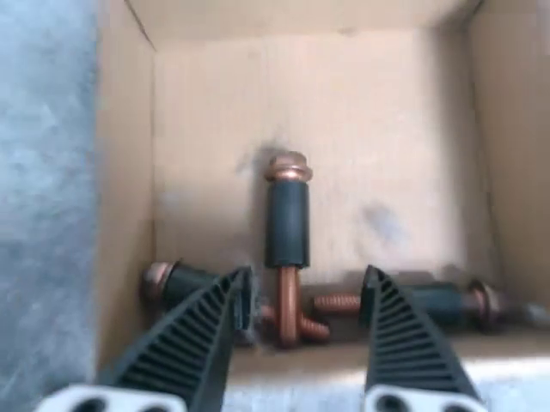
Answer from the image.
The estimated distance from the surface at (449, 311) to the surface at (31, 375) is 17.7 cm.
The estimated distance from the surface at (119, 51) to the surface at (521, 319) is 19.0 cm.
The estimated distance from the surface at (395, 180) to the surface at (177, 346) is 12.5 cm.
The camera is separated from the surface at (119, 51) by 15.3 cm.
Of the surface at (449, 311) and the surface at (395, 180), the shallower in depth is the surface at (449, 311).
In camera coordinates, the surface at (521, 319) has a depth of 15.2 cm.
